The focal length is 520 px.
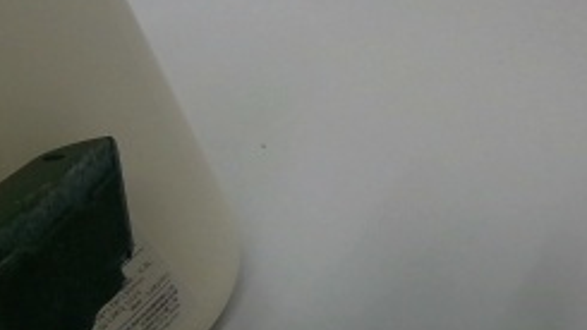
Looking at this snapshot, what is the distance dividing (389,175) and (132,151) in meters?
0.093

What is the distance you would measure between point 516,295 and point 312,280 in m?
0.058

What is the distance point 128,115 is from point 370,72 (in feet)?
0.432

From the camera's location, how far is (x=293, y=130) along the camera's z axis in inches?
8.22

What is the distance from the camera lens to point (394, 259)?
0.153 meters

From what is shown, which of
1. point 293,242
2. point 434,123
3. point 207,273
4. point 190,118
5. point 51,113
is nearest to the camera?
point 51,113

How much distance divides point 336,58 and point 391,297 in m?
0.125

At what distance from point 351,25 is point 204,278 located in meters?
0.158

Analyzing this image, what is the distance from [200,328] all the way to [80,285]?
0.072m

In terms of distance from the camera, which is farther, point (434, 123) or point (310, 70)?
point (310, 70)

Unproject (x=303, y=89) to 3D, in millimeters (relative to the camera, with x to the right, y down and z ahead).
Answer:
(5, -32, 226)

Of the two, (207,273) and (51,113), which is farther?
(207,273)

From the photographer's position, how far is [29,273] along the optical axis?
6.7 cm

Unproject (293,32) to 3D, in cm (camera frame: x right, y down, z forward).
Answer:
(0.1, -6.6, 26.2)

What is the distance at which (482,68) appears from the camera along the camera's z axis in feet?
0.667

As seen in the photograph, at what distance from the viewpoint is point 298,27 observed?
0.265m

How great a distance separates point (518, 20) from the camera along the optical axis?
0.719ft

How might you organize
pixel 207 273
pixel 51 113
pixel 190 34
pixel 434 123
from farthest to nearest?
1. pixel 190 34
2. pixel 434 123
3. pixel 207 273
4. pixel 51 113

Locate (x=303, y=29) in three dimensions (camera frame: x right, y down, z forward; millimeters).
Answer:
(5, -67, 261)

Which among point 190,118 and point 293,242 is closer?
point 293,242

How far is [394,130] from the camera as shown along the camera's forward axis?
0.193 meters

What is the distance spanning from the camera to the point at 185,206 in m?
0.131

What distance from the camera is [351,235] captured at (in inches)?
6.46
